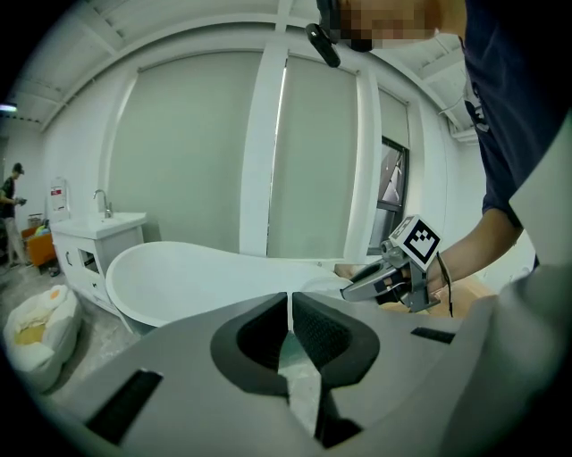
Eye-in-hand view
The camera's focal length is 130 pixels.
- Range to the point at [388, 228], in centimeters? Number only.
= 153.1
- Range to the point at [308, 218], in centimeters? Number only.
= 116.6
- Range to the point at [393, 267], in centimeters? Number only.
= 18.4
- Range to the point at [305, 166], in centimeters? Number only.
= 106.4
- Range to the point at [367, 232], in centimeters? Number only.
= 108.7
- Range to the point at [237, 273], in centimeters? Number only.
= 90.1
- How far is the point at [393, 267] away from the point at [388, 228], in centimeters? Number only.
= 176.6
